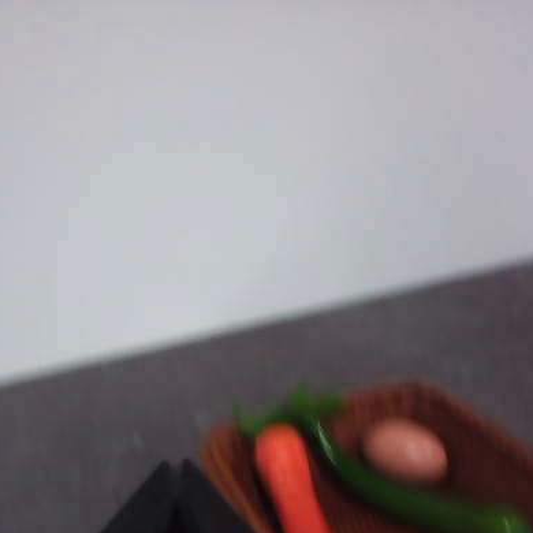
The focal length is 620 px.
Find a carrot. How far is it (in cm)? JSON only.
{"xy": [283, 468], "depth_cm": 42.2}
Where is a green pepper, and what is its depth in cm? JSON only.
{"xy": [489, 529], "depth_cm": 37.4}
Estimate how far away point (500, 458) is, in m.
0.414
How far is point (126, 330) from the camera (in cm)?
76.8
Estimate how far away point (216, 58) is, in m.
0.675
